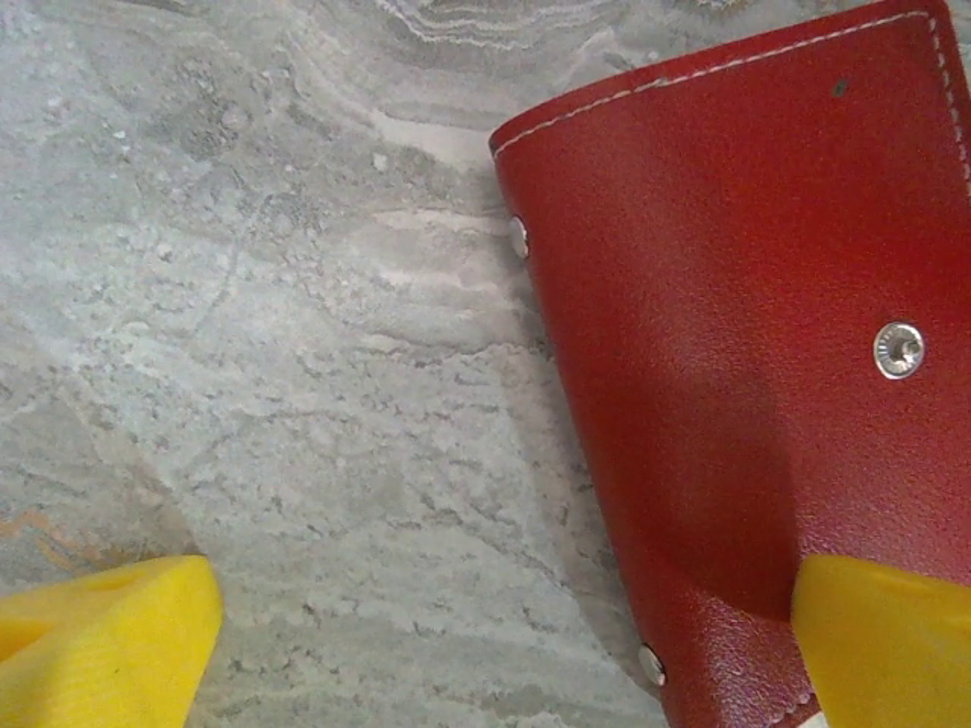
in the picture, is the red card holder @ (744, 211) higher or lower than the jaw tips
Higher
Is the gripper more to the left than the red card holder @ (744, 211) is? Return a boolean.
True
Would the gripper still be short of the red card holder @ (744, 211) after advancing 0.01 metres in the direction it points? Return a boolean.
True
